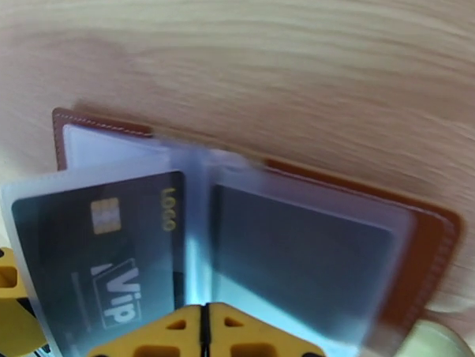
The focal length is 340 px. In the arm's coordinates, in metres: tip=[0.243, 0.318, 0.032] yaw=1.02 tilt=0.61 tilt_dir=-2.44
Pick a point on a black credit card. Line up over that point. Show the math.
Black credit card: at (103, 246)
Spot straight below the gripper: (240, 281)
Gap right in the picture: about -0.032 m
Gap up in the picture: about 0.018 m
Picture right, in the arm's axes = (cos(yaw), sin(yaw)) = (cos(1.02), sin(1.02)) = (0.523, 0.852)
Picture up, in the arm's axes = (-sin(yaw), cos(yaw)) = (-0.852, 0.523)
Move = gap right * picture right + gap up * picture up = -0.032 * (0.523, 0.852) + 0.018 * (-0.852, 0.523) = (-0.032, -0.018) m
Target = tip + move = (0.243, 0.318) + (-0.032, -0.018) = (0.211, 0.300) m
Distance to move = sqrt((-0.032)^2 + (-0.018)^2) = 0.037 m
Lined up before moving (within 0.02 m)? 0.037 >= 0.02, so no
